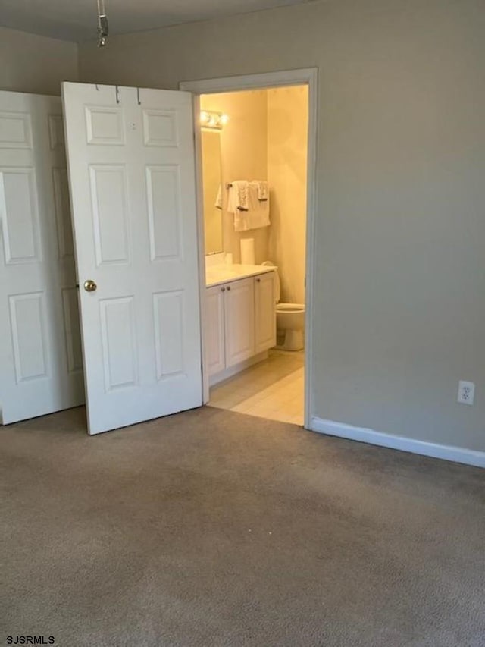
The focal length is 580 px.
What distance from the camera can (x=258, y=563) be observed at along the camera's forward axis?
7.66ft

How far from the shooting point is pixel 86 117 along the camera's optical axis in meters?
3.22

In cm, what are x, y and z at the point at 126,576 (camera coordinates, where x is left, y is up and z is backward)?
(45, -99, -227)

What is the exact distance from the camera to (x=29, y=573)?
2.29 meters

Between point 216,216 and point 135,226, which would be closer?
point 135,226

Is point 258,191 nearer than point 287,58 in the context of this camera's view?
No

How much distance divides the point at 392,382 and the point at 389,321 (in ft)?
1.15

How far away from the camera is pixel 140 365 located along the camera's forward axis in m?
3.69

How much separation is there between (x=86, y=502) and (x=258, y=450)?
102cm

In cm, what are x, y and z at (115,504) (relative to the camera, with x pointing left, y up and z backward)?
(61, -87, -279)

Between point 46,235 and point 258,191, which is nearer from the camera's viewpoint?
point 46,235

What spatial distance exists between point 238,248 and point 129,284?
1978mm

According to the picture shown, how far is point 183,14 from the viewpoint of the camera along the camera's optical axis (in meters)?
3.30

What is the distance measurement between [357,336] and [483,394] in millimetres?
737

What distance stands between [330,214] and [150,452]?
1.70 m

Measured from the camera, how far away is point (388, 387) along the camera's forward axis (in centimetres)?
330

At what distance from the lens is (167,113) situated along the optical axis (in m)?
3.50

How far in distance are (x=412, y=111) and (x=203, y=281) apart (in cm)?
167

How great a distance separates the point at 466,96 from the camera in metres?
2.79

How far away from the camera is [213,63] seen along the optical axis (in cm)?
347

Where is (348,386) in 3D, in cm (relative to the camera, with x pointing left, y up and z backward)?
(-63, -37, -343)
